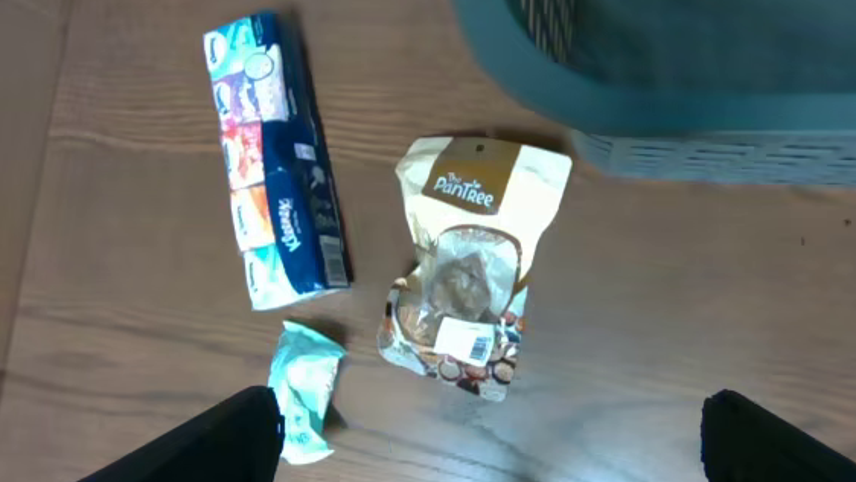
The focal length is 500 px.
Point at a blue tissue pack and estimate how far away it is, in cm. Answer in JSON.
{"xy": [291, 241], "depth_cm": 42.0}
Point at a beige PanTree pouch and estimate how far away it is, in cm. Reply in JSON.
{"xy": [483, 185], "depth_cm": 40.8}
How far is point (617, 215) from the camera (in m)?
0.438
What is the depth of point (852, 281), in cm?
40.4
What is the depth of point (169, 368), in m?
0.493
